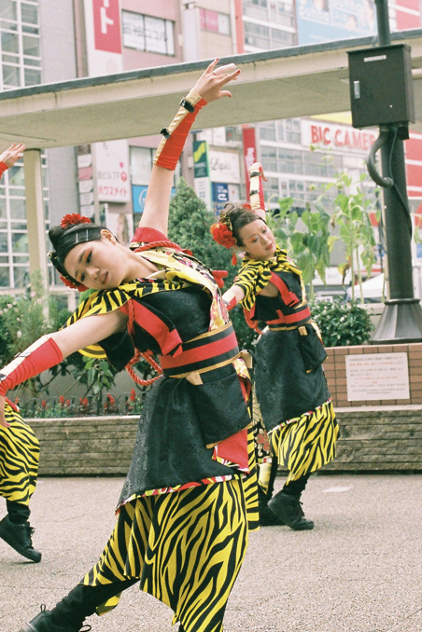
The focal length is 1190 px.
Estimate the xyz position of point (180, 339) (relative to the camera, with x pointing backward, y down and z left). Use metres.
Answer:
(-4.05, 0.08, 0.10)

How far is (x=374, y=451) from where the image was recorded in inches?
355

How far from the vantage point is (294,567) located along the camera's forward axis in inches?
228

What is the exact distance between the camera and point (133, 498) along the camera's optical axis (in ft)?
13.6

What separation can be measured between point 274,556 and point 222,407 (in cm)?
221

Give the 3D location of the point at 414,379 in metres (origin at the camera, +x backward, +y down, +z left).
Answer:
(-9.17, 0.49, -1.57)

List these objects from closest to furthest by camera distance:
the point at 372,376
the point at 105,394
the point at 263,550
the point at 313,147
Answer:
the point at 263,550 → the point at 372,376 → the point at 105,394 → the point at 313,147

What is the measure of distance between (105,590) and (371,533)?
9.04 ft

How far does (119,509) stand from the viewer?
166 inches

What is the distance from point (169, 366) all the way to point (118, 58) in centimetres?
4469

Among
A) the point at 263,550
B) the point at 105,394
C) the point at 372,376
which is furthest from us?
the point at 105,394

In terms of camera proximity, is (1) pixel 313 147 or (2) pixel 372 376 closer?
(2) pixel 372 376

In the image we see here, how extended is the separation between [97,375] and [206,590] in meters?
7.40

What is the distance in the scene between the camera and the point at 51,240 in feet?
13.5

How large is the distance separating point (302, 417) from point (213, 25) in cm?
5145

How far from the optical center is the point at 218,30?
56780mm

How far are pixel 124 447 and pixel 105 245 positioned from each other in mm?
6192

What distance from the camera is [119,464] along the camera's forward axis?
32.9ft

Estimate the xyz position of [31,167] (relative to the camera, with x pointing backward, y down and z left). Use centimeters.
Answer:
(-1608, -202, 244)

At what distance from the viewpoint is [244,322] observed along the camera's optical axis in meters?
12.2

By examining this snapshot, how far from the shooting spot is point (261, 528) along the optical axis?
713cm

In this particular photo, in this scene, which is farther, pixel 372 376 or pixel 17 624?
pixel 372 376

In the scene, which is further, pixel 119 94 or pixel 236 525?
pixel 119 94
